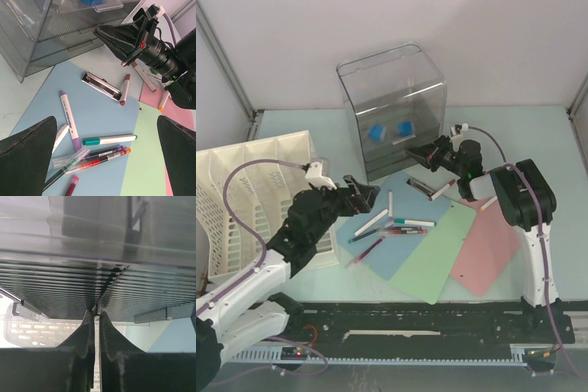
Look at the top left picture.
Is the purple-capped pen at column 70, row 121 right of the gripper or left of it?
left
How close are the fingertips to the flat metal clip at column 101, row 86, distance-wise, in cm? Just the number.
25.0
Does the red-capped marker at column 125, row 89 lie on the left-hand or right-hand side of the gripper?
right
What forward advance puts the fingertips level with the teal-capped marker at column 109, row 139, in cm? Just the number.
7.5
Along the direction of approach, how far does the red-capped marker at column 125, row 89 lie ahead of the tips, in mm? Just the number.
202
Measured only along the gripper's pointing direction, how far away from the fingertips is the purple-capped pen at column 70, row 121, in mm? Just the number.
92
